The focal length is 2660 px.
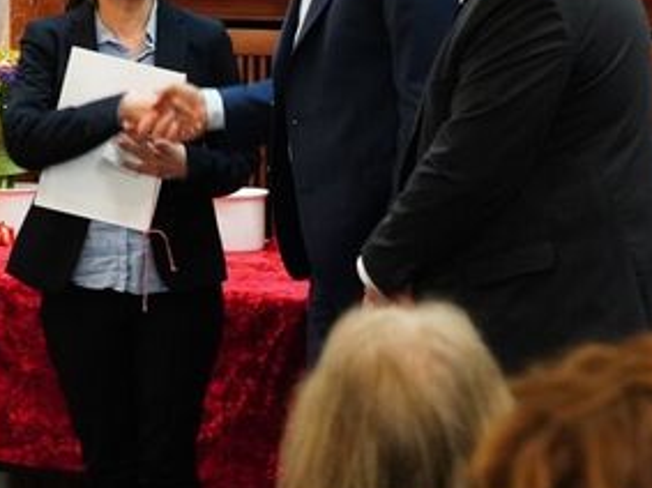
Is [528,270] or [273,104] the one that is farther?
[273,104]

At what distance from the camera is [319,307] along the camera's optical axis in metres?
3.96

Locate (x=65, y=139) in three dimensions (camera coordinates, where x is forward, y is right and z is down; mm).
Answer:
(4223, -412, -166)

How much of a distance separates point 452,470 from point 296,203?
160cm

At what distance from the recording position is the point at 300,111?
3.96m

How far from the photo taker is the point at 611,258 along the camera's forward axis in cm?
351

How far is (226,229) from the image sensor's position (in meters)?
5.11

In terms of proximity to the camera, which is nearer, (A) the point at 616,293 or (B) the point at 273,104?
(A) the point at 616,293

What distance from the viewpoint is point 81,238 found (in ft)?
14.0

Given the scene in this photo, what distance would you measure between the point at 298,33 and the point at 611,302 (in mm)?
745

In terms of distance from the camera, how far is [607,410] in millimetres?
1565

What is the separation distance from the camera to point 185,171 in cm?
425

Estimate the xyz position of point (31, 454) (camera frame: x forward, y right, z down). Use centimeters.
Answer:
(487, -54, 38)

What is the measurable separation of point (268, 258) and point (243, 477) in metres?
0.48

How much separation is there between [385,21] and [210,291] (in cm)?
65

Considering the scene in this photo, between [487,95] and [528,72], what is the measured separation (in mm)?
62

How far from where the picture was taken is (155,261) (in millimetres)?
4263

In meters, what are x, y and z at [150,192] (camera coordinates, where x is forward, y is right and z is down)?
(4.22, -0.28, -0.08)

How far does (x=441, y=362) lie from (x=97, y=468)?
1.89m

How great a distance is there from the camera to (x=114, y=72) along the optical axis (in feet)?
13.9
